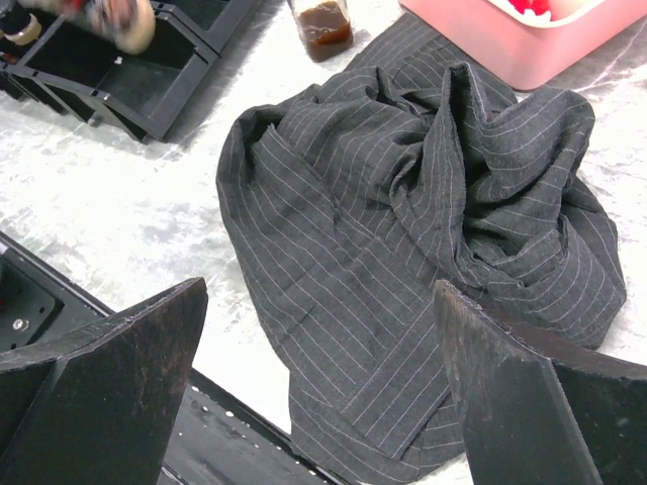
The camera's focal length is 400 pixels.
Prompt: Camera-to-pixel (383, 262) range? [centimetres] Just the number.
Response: 30.7

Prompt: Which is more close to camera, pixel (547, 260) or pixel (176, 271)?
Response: pixel (547, 260)

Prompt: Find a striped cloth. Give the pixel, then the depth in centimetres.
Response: (404, 202), 30.3cm

